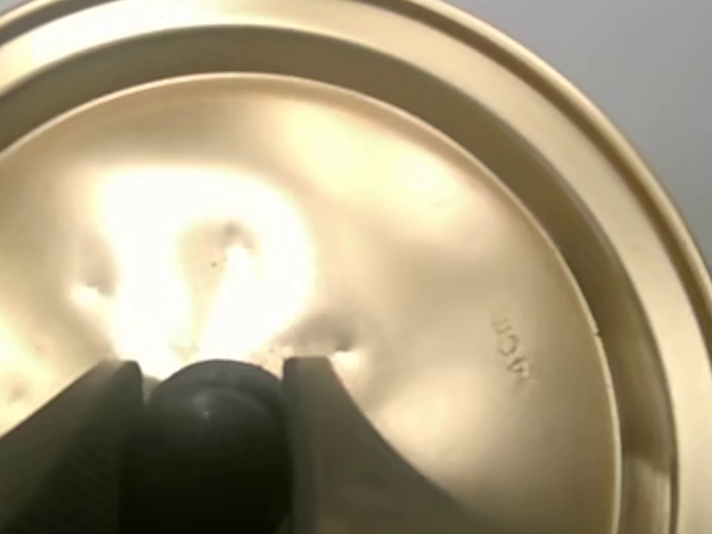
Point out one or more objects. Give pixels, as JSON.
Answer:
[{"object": "golden lid", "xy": [458, 276]}]

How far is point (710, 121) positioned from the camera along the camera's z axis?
424 millimetres

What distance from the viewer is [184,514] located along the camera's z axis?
11.8 centimetres

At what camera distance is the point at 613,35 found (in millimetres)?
400

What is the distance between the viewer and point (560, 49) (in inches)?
15.72

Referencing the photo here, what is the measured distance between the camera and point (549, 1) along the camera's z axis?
393mm

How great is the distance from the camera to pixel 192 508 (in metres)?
0.118
